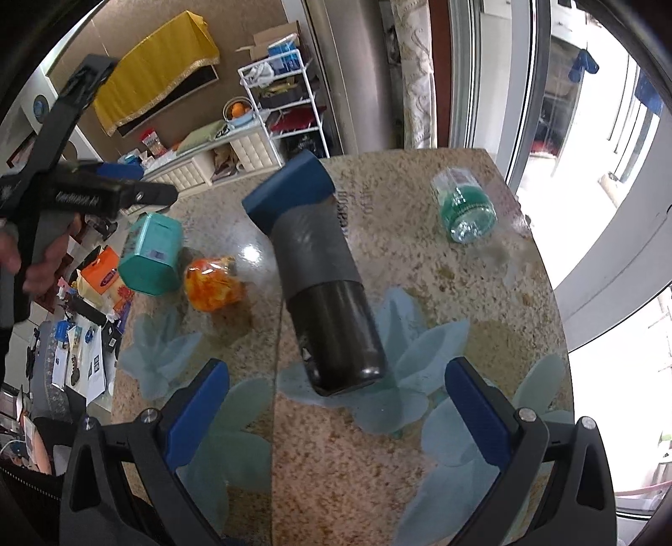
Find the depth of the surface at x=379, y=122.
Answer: 1186 millimeters
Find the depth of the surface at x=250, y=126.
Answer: 1282 millimeters
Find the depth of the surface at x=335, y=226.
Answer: 253 millimeters
